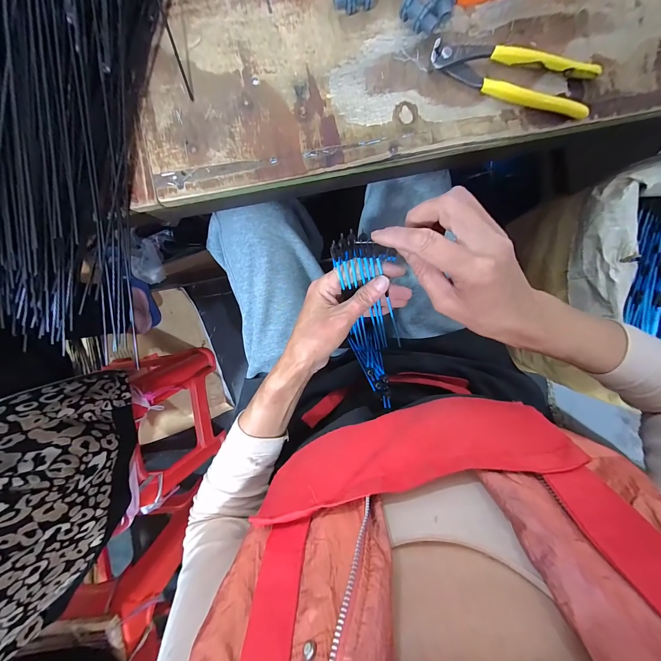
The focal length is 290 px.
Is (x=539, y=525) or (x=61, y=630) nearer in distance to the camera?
(x=539, y=525)

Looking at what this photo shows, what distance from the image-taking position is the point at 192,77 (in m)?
0.308

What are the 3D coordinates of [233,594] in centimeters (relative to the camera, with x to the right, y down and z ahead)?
(-6.0, 16.2, 18.0)

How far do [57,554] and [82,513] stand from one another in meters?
0.057

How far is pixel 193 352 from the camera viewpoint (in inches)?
41.46

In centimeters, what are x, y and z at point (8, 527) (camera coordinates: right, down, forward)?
(-44.7, 27.3, 40.7)

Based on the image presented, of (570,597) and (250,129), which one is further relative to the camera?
(250,129)

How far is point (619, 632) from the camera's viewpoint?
122mm

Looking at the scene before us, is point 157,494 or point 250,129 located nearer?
point 250,129

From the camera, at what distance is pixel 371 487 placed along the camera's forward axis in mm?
202

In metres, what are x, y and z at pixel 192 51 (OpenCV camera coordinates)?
(-0.144, -0.290, 0.305)

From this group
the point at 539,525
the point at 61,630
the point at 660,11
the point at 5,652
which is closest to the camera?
the point at 539,525

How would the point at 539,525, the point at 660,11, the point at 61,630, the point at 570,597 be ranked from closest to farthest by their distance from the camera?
the point at 570,597, the point at 539,525, the point at 660,11, the point at 61,630

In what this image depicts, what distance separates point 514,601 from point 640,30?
0.510 metres

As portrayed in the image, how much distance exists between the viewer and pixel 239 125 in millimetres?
312

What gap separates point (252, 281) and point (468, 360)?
32.4cm

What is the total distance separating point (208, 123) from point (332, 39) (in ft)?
0.511

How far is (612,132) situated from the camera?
0.678 metres

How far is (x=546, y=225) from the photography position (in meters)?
0.470

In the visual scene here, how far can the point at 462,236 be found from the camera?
0.689 feet

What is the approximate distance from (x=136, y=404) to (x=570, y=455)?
2.688 feet

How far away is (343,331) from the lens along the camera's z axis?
0.935 ft

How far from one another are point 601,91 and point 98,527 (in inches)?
37.03
